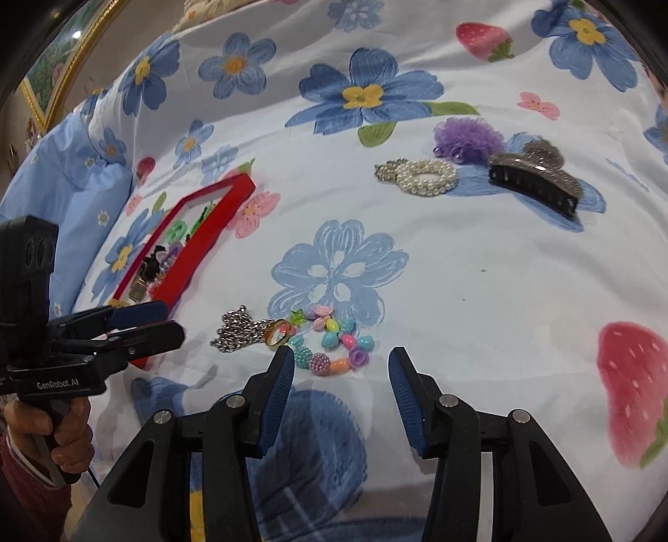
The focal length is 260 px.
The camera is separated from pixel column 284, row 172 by 316 mm.
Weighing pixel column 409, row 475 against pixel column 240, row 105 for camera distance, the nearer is pixel column 409, row 475.
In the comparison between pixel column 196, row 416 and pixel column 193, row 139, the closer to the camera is pixel column 196, row 416.
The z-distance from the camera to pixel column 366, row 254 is 195 mm.
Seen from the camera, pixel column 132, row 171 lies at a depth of 577 mm.
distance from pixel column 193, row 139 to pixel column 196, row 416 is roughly 659 mm
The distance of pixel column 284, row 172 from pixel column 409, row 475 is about 345 mm.
